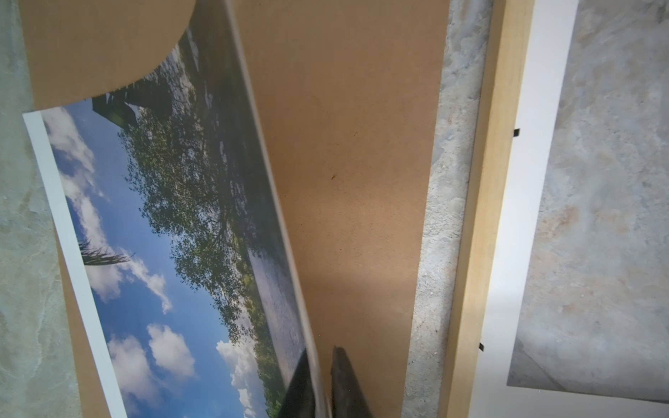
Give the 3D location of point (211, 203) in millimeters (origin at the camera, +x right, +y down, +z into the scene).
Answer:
(-92, -4, 174)

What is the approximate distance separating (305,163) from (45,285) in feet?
0.846

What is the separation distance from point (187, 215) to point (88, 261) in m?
0.102

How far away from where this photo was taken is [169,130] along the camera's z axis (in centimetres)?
16.8

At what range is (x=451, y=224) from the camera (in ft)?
0.569

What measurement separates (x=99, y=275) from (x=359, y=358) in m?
0.226

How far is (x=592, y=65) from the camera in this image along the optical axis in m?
0.158

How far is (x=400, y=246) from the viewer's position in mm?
177

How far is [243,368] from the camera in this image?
190 mm

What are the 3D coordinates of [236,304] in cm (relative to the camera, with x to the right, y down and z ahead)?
(-7.9, 7.1, 18.4)

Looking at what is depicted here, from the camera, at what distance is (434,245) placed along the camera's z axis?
0.577ft

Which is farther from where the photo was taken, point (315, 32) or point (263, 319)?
point (263, 319)

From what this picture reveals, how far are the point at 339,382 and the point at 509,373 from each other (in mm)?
190

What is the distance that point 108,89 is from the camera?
16.7cm

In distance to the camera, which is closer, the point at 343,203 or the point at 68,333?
the point at 343,203

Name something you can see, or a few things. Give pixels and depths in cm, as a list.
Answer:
- board [343,142]: 17.0 cm

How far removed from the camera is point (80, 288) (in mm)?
192
